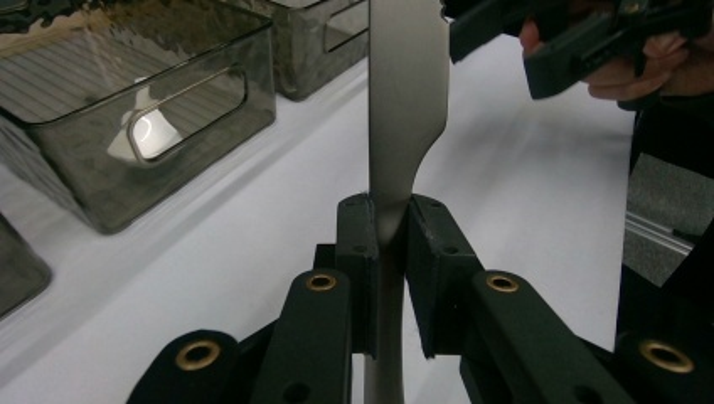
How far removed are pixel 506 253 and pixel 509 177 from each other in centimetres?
7.4

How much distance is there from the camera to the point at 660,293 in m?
0.301

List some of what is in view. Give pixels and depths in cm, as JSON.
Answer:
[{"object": "knife", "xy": [404, 108], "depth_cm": 8.7}]

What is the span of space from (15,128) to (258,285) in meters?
0.128

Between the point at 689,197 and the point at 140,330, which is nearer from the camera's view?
the point at 140,330

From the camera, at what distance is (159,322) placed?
0.178m

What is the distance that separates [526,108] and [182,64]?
29.3 centimetres

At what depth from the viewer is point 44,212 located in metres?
0.213

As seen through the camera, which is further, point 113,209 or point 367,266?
point 113,209

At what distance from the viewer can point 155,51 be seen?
333 millimetres

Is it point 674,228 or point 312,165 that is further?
point 674,228

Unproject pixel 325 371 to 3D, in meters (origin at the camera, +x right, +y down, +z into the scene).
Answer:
(-0.004, 0.022, 0.048)

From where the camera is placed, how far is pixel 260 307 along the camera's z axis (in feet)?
0.616

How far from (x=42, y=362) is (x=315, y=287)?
17.1cm

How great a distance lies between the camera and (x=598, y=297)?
0.211 meters

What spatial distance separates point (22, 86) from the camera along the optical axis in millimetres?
291

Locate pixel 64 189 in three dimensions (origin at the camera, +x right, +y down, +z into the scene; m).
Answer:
(-0.148, -0.006, 0.183)

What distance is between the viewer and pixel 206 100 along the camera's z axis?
11.85 inches
